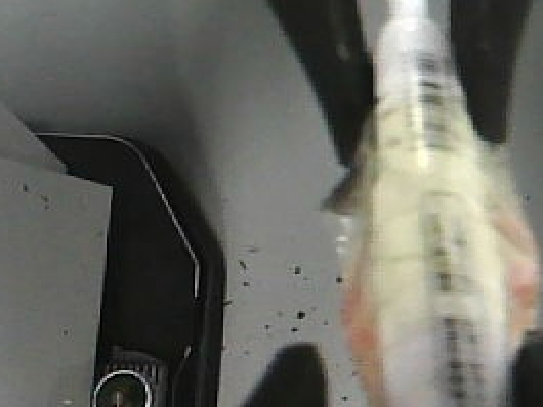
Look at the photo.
Question: Please tell me the depth of point column 537, row 164 as seen from the camera. Answer in inches. A rough figure will do. Number only.
Answer: 43

Question: Point column 378, row 332 vs point column 441, row 37: is the first one nearer the camera? (yes/no)
Answer: yes

Question: Who's closer to the camera, point column 9, row 203 or point column 482, row 88?
Answer: point column 482, row 88

Question: distance from camera to point column 503, row 258 in inches? A rough figure will do. Number only.
Answer: 5

Question: What is the depth value of point column 201, row 68 in inches? A rough figure will do. Number only.
Answer: 45

